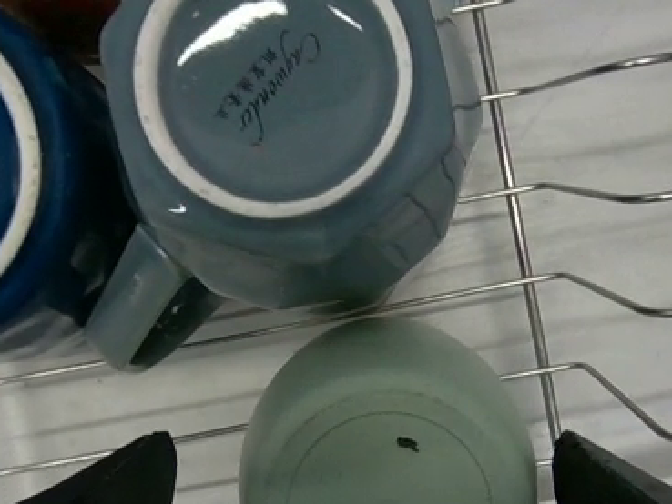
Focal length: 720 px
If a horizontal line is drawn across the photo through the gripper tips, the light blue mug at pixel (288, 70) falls above it.
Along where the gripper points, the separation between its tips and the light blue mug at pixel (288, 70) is 3 cm.
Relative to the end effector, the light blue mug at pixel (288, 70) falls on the left.
